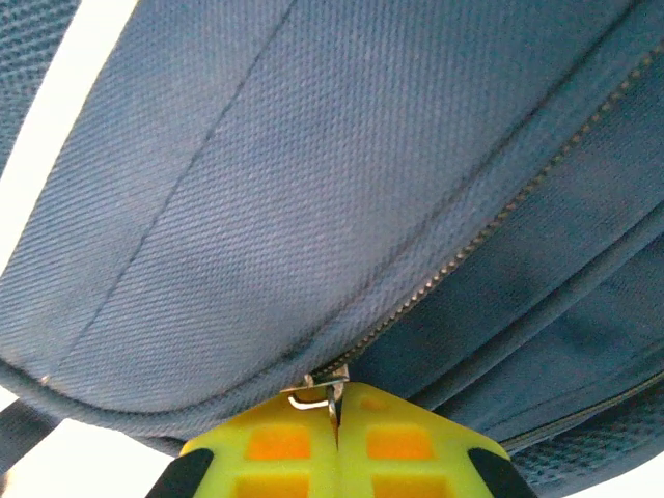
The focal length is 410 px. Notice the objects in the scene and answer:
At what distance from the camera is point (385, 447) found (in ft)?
0.23

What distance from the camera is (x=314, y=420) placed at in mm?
72

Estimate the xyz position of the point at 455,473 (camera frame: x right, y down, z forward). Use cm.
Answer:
(1.7, 3.1, 5.7)

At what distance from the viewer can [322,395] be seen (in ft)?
0.27

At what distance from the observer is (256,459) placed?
6.2cm

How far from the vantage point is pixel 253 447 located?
0.07m

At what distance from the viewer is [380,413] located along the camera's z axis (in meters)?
0.07

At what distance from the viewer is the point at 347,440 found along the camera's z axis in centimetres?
6.5

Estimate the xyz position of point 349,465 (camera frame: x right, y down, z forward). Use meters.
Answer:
(0.002, 0.031, 0.059)

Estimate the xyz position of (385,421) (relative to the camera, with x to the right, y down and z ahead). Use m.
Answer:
(0.009, 0.030, 0.072)

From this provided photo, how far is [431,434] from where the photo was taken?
0.224ft

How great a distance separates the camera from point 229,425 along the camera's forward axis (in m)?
0.07

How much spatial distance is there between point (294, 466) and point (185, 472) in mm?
15
